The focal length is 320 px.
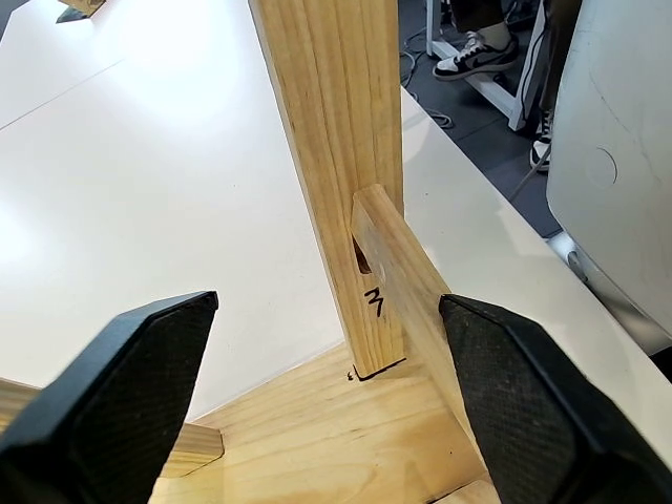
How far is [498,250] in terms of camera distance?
248 millimetres

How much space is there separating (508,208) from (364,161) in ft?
0.65

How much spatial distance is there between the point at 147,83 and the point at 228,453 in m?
0.56

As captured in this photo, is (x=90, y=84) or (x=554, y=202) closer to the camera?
(x=554, y=202)

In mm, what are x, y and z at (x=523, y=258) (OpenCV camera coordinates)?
(141, -12, 240)

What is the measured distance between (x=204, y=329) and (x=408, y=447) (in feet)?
0.50

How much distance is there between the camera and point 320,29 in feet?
0.27

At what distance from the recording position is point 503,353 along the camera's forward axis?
6.6cm

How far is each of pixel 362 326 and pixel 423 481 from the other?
9.7cm

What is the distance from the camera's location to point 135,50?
565 mm

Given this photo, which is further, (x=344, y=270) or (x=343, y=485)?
(x=343, y=485)

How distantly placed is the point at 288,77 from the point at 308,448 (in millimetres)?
202

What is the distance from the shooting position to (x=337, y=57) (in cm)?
8.8

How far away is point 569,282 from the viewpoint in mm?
225

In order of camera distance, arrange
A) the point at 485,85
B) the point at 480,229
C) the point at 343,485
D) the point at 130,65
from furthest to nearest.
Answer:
the point at 485,85 > the point at 130,65 > the point at 480,229 > the point at 343,485

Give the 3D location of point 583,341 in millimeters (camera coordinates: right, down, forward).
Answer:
(161, 43, 208)

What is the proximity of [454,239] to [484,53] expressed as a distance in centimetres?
123.6

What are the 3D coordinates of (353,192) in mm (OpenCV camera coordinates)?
(6, -30, 117)

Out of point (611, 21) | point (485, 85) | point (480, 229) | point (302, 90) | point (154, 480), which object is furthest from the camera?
point (485, 85)

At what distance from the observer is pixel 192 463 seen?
0.679 feet

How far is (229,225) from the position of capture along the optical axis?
33.5 centimetres

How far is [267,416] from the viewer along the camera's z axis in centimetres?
22.3

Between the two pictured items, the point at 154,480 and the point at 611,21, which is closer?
the point at 154,480
